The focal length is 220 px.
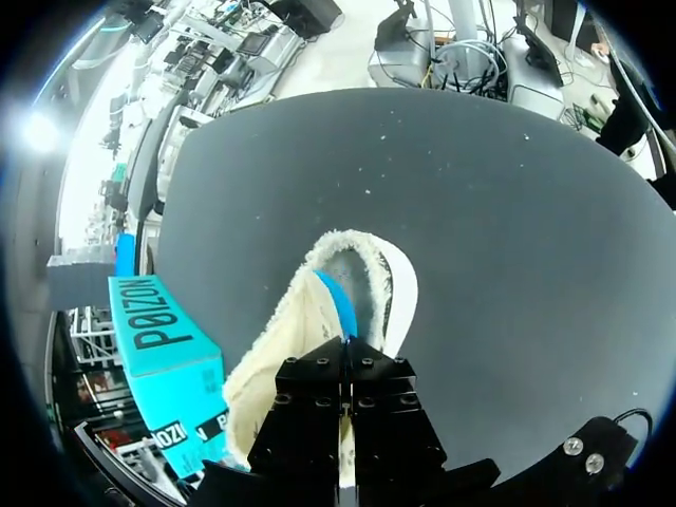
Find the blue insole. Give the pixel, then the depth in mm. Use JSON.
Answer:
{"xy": [336, 301], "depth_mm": 122}

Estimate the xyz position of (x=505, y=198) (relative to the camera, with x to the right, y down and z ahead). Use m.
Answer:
(0.117, -0.045, 0.128)

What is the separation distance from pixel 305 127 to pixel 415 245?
0.173 meters

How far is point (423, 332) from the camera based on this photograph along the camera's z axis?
0.510 feet

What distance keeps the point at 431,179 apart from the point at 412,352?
0.134 m

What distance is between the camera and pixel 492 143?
12.9 centimetres

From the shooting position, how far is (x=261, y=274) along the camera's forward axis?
0.761 ft

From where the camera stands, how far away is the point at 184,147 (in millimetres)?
400

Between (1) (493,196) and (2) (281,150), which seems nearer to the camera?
(1) (493,196)

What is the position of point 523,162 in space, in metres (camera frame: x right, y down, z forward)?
(0.137, -0.076, 0.118)

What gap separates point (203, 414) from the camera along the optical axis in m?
0.238

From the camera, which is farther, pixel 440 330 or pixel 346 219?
pixel 346 219

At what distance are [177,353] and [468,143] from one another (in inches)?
16.04

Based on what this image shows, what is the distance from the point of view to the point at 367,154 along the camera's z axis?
178 millimetres

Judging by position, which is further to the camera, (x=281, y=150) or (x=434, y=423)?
(x=281, y=150)

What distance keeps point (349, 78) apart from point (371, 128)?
129.6 centimetres

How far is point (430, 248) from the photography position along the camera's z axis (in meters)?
0.154

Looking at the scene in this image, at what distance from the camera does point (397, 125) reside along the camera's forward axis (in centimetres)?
16.5
